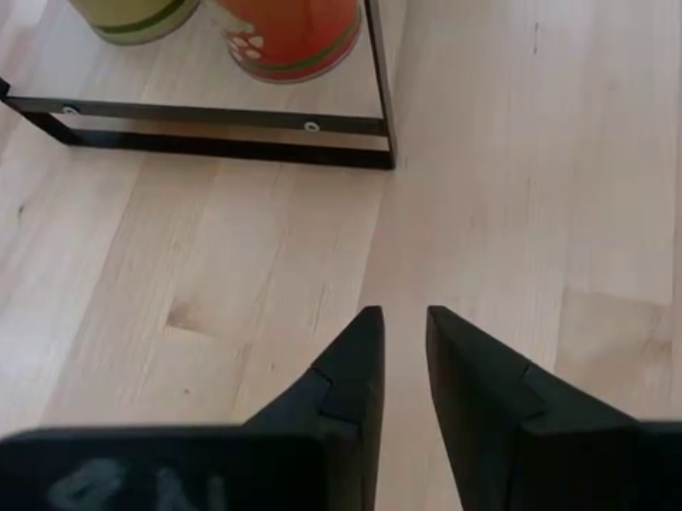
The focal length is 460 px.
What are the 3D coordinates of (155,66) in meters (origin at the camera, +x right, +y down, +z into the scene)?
(-0.091, -0.094, 0.231)

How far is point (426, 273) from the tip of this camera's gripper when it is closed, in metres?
0.12

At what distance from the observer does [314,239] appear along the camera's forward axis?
0.24 m

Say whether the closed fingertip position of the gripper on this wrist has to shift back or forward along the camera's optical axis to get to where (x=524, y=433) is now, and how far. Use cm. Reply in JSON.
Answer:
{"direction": "back", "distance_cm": 5.2}

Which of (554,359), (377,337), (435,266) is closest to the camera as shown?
(377,337)

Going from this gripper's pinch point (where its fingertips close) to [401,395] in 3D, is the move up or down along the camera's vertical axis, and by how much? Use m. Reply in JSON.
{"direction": "down", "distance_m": 0.045}

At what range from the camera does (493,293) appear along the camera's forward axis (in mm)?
213

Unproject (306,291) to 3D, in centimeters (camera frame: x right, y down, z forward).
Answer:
(-1.7, 1.8, 22.9)

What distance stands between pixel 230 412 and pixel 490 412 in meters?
0.17

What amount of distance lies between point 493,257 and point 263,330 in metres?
0.12

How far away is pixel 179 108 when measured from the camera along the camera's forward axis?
0.22m

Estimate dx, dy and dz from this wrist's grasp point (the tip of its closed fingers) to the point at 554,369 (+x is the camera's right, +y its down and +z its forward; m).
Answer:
(0.078, 0.033, 0.090)

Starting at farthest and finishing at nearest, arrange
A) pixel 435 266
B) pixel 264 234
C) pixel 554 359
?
pixel 264 234 → pixel 435 266 → pixel 554 359

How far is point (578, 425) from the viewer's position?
5.6 cm

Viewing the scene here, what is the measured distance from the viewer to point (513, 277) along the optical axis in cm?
21.4

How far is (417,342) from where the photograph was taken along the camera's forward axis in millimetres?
212

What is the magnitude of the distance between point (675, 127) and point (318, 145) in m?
0.18

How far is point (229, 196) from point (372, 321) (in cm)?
17.5

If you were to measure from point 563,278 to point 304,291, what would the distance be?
0.406ft

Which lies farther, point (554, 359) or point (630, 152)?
point (630, 152)

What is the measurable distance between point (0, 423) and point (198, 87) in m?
0.19

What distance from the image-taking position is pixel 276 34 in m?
0.19

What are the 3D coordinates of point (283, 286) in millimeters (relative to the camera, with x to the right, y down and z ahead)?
(-28, 15, 232)

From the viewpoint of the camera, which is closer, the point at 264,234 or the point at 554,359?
the point at 554,359

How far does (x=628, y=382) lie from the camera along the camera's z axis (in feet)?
0.63

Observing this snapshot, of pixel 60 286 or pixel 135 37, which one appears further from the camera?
pixel 60 286

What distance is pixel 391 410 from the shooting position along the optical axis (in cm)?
20.5
